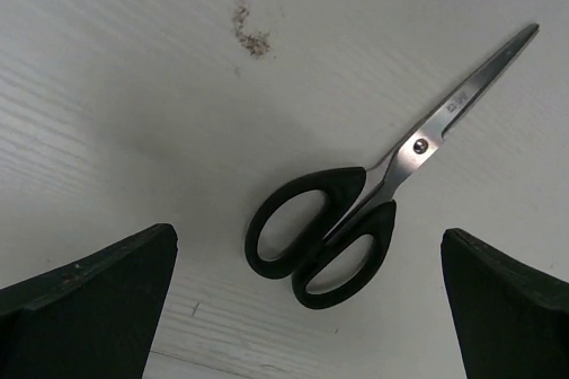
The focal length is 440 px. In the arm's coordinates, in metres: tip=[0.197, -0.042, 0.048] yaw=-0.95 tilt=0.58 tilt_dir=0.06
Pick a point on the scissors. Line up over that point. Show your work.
Scissors: pixel (361, 208)
Spot straight below the gripper: (283, 197)
Gap right in the image ≈ 0.034 m
Gap up in the image ≈ -0.009 m
Image right, in the arm's axes = (cos(yaw), sin(yaw)) = (cos(-0.95), sin(-0.95)) = (0.582, -0.813)
Image up, in the arm's axes = (-sin(yaw), cos(yaw)) = (0.813, 0.582)
Move = gap right × image right + gap up × image up = 0.034 × (0.582, -0.813) + (-0.009) × (0.813, 0.582) = (0.012, -0.033) m
New position = tip + move = (0.197, -0.042) + (0.012, -0.033) = (0.209, -0.075) m
Length of the move = √(0.012² + (-0.033)²) = 0.035 m
Lined up before the move (within 0.02 m)? 0.035 ≥ 0.02, so no
